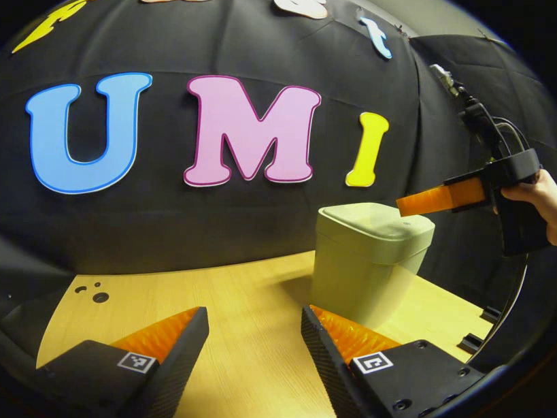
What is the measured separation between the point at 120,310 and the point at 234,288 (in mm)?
318

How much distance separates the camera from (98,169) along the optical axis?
346 millimetres

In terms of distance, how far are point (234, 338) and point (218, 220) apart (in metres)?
0.33

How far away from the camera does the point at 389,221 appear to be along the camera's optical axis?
0.36 metres

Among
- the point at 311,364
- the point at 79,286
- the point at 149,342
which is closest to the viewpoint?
the point at 149,342

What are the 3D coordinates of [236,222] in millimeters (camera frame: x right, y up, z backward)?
(-113, -43, -578)

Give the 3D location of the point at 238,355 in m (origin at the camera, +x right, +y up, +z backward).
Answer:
(-0.067, -0.316, -0.323)

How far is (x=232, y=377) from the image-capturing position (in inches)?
10.41

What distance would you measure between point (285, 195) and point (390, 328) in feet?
1.61

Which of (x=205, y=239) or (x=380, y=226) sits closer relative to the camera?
(x=380, y=226)

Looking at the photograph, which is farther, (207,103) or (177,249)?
(177,249)

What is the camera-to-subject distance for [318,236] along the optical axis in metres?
0.44

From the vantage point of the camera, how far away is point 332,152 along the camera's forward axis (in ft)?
2.03

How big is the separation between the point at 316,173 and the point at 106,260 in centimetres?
66.6

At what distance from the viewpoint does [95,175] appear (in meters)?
0.35

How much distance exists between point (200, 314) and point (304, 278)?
53.7 cm

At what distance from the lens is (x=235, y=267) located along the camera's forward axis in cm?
65.4

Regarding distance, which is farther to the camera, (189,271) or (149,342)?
(189,271)

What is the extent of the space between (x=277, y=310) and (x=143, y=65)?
72.4 centimetres

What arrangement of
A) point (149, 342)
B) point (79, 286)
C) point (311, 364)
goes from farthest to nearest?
point (79, 286), point (311, 364), point (149, 342)

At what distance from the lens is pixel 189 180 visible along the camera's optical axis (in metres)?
0.46

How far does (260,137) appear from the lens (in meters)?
0.51

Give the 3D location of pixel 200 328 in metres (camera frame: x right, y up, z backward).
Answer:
(-0.049, -0.089, -0.115)
